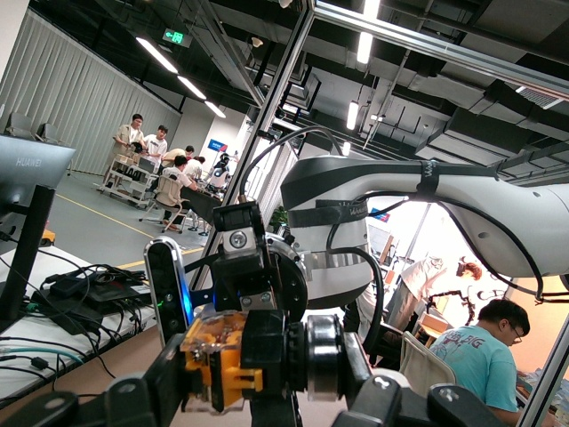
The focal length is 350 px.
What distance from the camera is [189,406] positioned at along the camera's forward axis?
5.29 inches

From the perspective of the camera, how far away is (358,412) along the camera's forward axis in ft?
0.301

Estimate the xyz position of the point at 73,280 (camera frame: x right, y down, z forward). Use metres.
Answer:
(-0.631, 0.186, 1.008)

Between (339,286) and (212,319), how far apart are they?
9.87 inches

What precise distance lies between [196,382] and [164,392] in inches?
0.54

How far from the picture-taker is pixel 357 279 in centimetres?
39.0

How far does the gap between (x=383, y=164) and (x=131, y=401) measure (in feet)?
1.141

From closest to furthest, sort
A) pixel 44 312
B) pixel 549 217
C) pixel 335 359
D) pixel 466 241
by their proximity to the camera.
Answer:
pixel 335 359 < pixel 549 217 < pixel 466 241 < pixel 44 312

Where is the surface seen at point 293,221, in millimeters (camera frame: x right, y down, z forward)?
(8, 5, 400)

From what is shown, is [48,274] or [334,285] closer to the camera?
[334,285]

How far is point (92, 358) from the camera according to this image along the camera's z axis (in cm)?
81.3

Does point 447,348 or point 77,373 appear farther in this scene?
point 447,348

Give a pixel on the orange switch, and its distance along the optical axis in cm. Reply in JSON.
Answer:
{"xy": [212, 357], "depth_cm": 13.4}

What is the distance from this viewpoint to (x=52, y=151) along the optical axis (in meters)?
0.911

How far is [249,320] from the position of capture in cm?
14.8

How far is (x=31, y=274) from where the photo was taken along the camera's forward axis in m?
1.064

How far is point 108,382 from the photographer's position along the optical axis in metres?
0.741

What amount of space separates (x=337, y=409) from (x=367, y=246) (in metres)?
0.825
